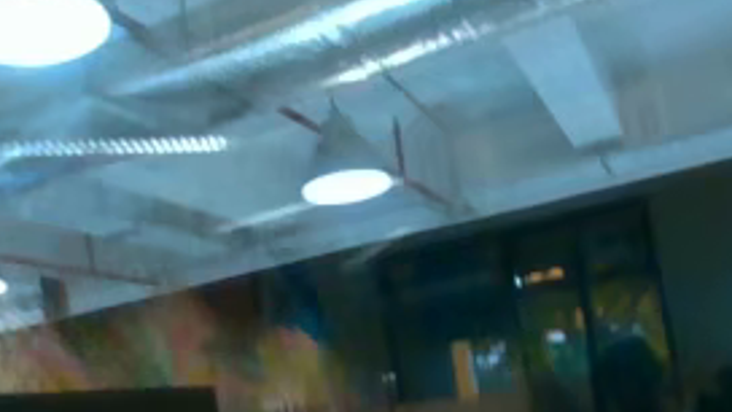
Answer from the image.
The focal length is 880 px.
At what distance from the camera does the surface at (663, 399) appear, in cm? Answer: Roughly 91.3 cm.
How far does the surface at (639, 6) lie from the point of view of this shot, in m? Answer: Around 1.694 m.
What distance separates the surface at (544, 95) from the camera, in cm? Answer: Estimated at 173.2 cm.
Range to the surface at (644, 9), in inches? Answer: It's about 66.6 in away.
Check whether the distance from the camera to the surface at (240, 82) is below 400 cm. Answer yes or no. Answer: yes
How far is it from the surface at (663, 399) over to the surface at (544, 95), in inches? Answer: approx 36.0 in
